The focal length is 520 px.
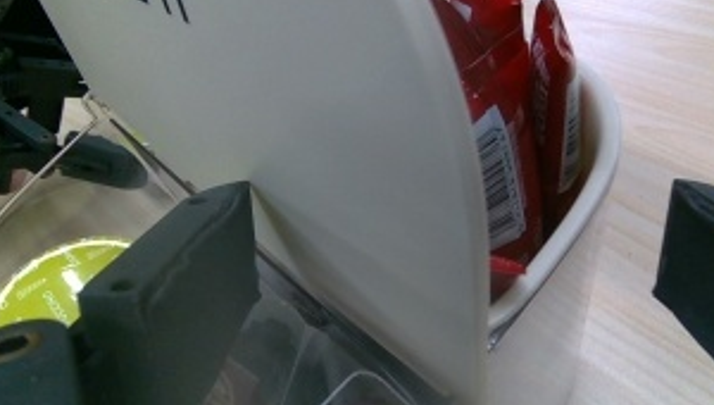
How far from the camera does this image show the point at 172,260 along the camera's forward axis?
7.0 cm

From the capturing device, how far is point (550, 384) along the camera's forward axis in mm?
147

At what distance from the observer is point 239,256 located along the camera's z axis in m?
0.085

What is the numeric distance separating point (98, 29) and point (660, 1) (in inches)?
13.75

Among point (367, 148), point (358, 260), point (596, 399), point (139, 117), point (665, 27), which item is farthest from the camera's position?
point (665, 27)

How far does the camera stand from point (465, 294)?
0.067m

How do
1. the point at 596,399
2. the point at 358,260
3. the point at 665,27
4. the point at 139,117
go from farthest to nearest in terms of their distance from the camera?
the point at 665,27 → the point at 596,399 → the point at 139,117 → the point at 358,260

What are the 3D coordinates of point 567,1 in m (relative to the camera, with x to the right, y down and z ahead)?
(0.152, -0.145, 0.352)

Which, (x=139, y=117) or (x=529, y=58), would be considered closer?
(x=529, y=58)

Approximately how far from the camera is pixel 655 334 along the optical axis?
20.0 cm

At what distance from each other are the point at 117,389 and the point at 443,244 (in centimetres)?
4.3

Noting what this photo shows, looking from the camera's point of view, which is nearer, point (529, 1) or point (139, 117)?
point (139, 117)

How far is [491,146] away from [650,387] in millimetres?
151

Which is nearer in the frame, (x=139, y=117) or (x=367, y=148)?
(x=367, y=148)

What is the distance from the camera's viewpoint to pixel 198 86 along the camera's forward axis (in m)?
0.098

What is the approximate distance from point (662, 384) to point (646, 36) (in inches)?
8.76

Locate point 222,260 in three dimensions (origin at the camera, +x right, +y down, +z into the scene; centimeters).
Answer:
(-2.0, 0.9, 8.0)

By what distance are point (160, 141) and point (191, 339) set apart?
78mm

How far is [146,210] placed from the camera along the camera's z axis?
33.2 centimetres

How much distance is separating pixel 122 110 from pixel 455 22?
98mm

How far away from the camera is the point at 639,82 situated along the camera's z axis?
0.285 metres

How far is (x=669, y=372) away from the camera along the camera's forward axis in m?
0.190

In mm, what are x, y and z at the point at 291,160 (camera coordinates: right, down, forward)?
(-10, -7, 85)
